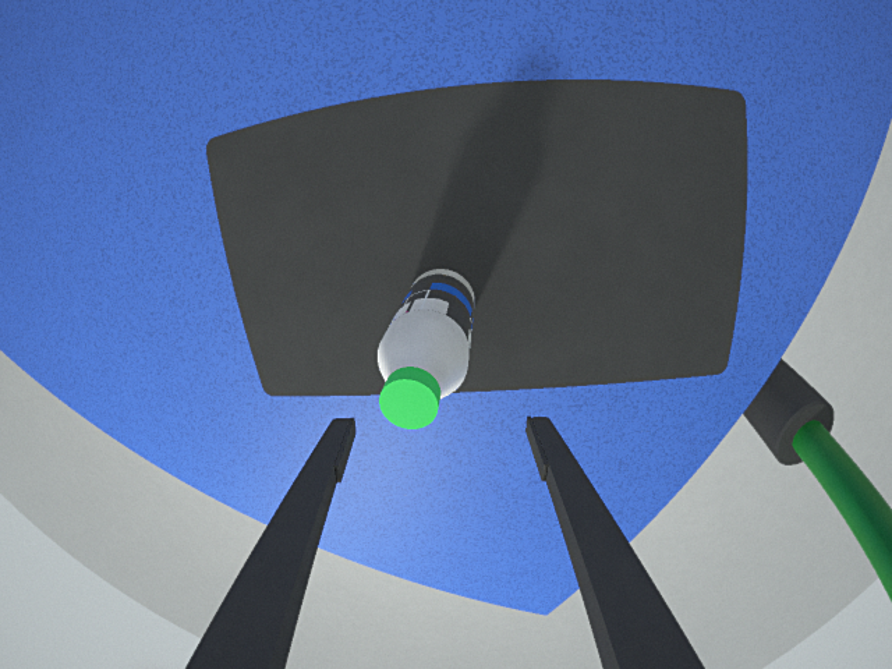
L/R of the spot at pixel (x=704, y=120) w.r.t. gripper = right
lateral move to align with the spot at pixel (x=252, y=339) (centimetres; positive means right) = -18
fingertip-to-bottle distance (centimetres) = 8
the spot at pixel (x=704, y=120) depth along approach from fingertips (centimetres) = 17
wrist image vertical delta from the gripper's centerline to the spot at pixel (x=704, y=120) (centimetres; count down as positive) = -15
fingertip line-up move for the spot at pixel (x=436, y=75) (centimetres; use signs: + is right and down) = (0, -17)
